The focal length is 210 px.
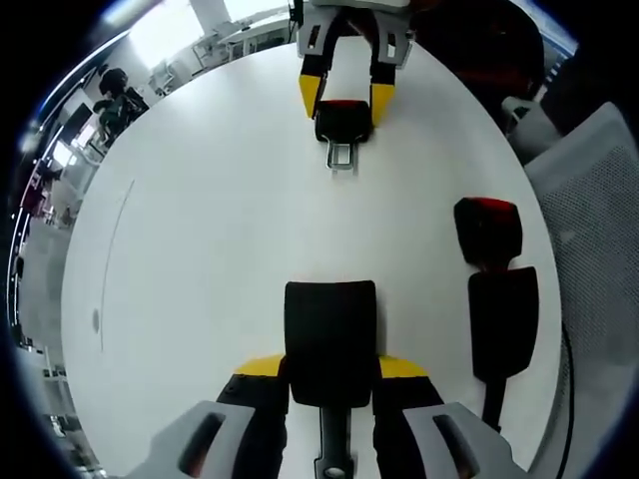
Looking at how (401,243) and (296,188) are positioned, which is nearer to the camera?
(401,243)

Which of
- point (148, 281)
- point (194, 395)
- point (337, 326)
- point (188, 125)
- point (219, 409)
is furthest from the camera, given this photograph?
point (188, 125)

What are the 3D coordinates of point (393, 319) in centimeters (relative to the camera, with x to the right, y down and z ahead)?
(4.4, 4.5, 13.4)

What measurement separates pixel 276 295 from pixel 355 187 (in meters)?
0.106

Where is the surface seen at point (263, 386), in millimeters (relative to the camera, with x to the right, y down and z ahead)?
(-27, 54, 70)

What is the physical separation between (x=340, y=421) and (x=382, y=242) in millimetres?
125

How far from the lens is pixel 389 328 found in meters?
0.133

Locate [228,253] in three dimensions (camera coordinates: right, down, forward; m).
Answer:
(-0.085, 0.000, 0.162)

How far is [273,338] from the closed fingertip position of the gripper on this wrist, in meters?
0.050

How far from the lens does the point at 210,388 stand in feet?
0.429

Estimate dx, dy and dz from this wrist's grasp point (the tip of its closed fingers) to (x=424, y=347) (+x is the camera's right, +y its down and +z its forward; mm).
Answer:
(62, 7, 10)

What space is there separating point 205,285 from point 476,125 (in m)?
0.344

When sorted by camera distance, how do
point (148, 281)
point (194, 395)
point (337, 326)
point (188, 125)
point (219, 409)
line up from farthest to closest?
point (188, 125) > point (148, 281) > point (194, 395) > point (337, 326) > point (219, 409)

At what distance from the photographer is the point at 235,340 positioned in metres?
0.141

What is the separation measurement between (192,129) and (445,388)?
435 mm

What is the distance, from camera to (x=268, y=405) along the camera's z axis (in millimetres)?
59

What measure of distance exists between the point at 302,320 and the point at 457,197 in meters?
0.158

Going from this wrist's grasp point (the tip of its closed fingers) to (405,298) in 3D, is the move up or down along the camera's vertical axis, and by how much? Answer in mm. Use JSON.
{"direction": "up", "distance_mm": 27}

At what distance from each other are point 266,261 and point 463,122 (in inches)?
10.58

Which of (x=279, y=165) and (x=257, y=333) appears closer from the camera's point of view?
(x=257, y=333)

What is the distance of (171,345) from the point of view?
0.144 meters

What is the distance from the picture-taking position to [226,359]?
5.41 inches

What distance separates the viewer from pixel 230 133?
0.212m

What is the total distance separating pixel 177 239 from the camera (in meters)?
0.175

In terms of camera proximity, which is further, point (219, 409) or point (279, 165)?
point (279, 165)

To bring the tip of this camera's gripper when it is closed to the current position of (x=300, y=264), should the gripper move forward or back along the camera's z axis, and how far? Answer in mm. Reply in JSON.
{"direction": "forward", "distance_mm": 37}

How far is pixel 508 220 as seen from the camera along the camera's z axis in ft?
0.365
